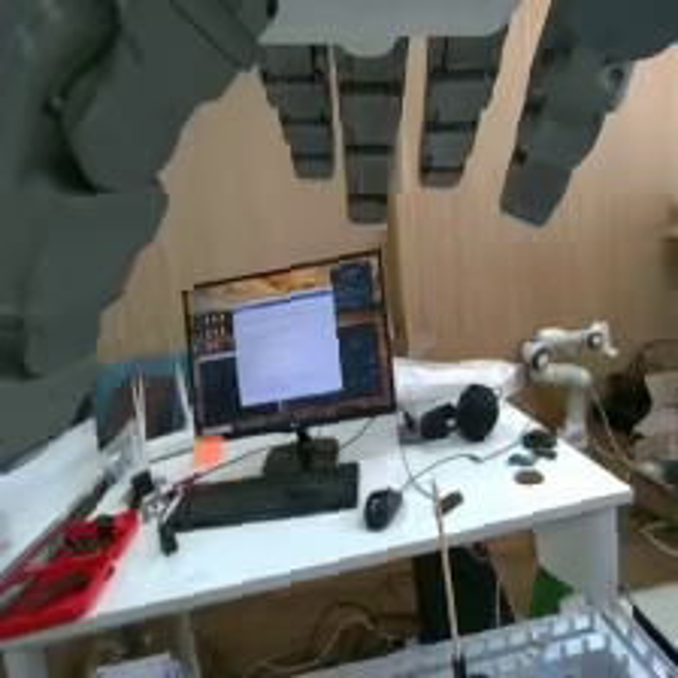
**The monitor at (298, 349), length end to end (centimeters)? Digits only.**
50.8

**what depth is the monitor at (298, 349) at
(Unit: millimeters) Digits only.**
1060

